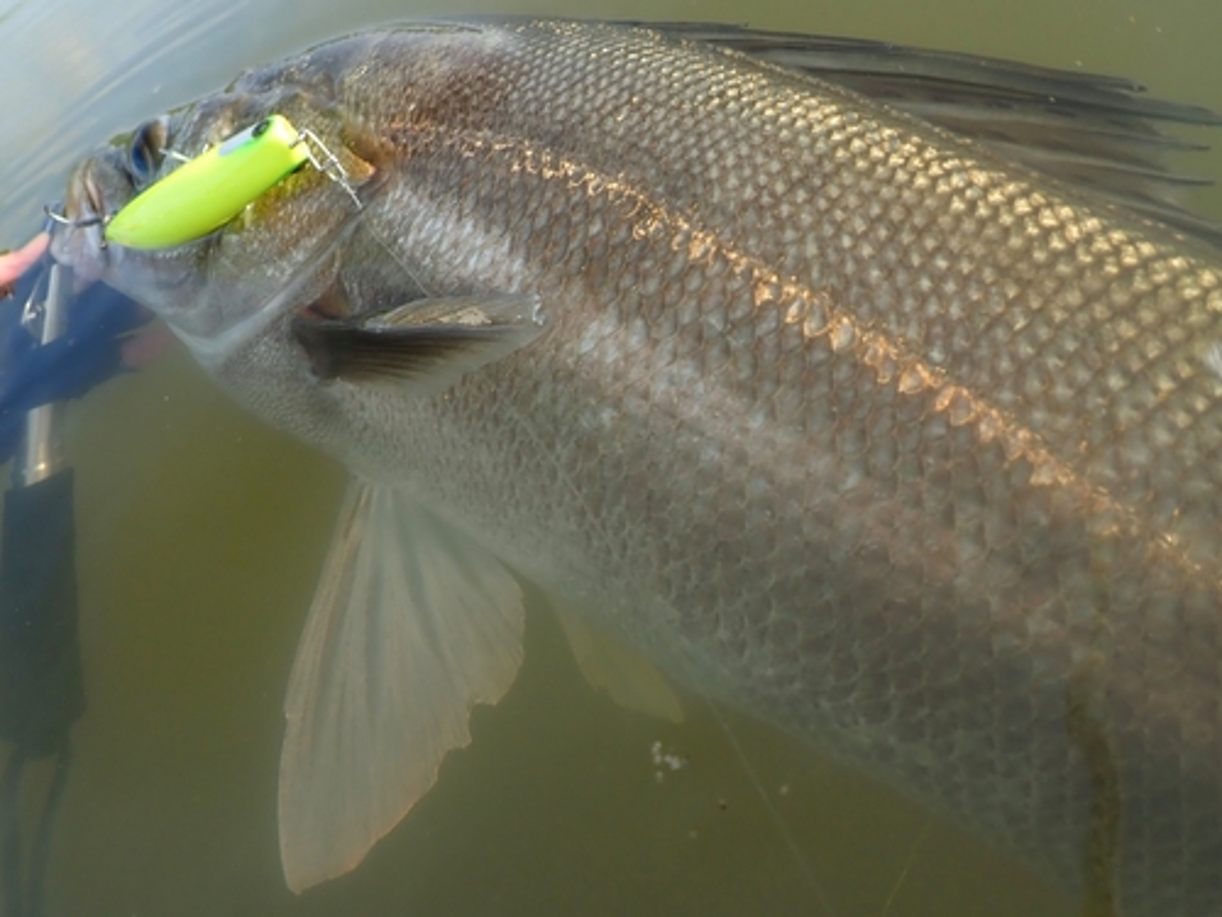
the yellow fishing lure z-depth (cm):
53
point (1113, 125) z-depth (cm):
48
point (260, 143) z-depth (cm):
52
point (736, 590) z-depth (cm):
45
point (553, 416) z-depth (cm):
48
